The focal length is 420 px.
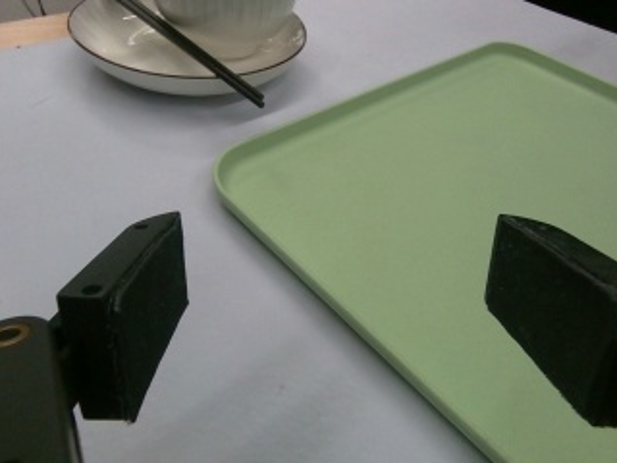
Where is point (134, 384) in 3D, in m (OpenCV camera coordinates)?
(-0.031, 0.027, 0.072)

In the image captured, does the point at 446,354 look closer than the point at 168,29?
Yes

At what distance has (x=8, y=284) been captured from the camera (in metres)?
0.185

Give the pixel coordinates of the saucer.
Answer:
[176,74]

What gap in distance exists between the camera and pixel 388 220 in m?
0.241

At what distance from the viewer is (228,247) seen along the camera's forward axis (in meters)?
0.218

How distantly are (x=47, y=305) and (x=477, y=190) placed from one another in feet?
0.823

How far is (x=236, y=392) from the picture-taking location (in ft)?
0.549

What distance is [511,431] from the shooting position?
0.550ft

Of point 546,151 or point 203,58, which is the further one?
point 546,151

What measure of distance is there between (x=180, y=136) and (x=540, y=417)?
0.823 feet

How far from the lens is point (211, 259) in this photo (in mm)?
211

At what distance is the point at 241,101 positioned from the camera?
316mm

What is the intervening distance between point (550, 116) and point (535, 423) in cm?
28.4

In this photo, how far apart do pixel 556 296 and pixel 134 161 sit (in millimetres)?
238

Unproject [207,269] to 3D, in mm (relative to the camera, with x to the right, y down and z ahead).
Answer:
(-50, 19, 207)

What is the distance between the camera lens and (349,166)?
271 millimetres

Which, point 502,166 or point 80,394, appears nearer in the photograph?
point 80,394
